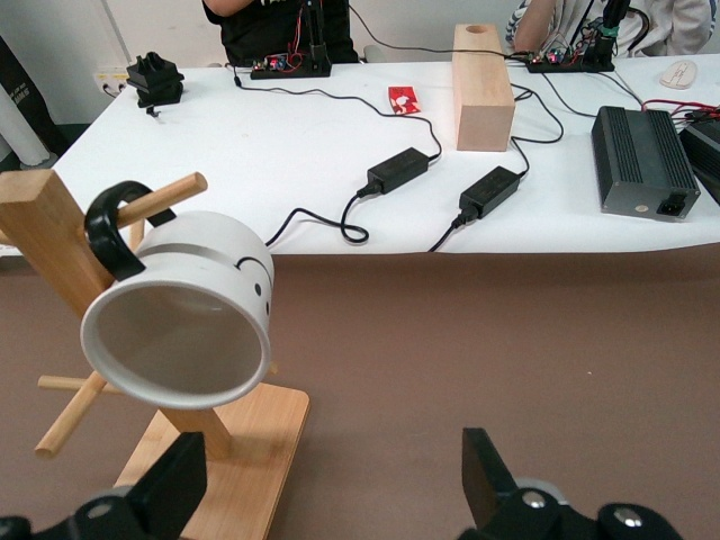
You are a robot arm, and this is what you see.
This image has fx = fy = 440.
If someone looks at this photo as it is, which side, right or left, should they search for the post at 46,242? left
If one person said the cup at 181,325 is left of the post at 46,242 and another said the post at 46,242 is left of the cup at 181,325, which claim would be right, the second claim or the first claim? the second claim
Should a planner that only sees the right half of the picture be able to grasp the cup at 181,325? no
